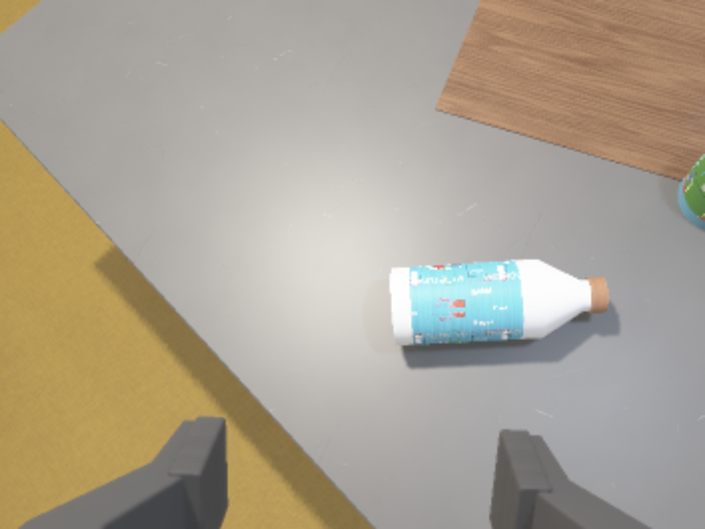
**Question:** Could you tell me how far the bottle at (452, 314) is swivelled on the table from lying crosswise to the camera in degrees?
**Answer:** 1

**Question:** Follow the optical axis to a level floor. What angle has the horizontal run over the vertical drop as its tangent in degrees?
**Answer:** 20

